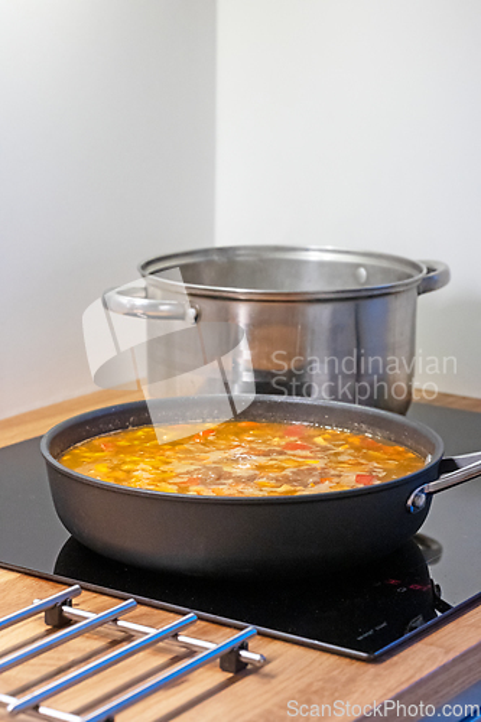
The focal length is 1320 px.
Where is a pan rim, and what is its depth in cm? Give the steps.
Pixel: (243, 498)
Opposite edges: (44, 455), (442, 455)
Apparent size = 442 - 44 = 398 px
Real size: about 27.6 cm
Depth = focal length * real size / apparent size = 1320 * 27.6 / 398 = 91.5 cm
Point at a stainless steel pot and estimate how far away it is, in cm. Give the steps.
Pixel: (301, 315)
Opposite edges: (110, 295), (413, 338)
Apparent size = sqrt((413 - 110)^2 + (338 - 295)^2) = 306 px
Real size: about 28.4 cm
Depth = focal length * real size / apparent size = 1320 * 28.4 / 306 = 122.5 cm
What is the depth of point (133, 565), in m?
0.91
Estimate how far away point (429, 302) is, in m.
1.49
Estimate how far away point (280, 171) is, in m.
1.58
